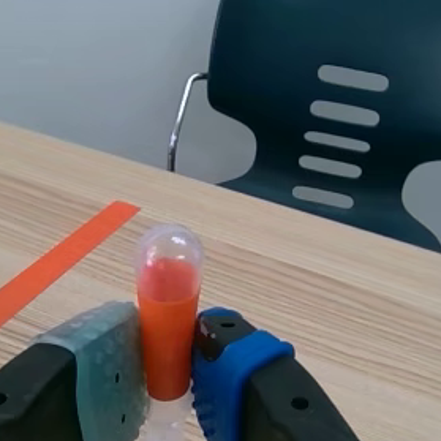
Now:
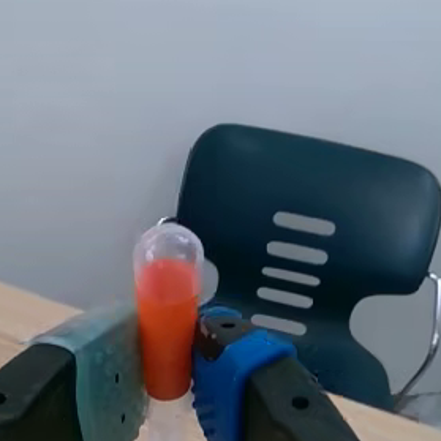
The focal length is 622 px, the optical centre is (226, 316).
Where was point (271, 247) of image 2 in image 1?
[315, 107]
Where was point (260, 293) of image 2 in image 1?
[302, 162]
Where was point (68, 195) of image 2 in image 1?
[88, 54]
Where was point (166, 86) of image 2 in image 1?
out of view
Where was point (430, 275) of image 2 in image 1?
out of view
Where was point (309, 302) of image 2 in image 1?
[357, 171]
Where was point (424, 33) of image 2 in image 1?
out of view
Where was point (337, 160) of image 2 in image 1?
out of view
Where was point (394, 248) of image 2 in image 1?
out of view
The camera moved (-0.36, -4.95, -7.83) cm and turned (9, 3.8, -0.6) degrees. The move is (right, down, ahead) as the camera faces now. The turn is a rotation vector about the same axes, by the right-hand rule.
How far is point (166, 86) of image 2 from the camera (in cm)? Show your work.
In image 1: out of view, so can't triangulate
Estimated depth ≈ 105.8 cm
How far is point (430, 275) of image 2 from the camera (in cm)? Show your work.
In image 1: out of view, so can't triangulate
Estimated depth ≈ 107.6 cm
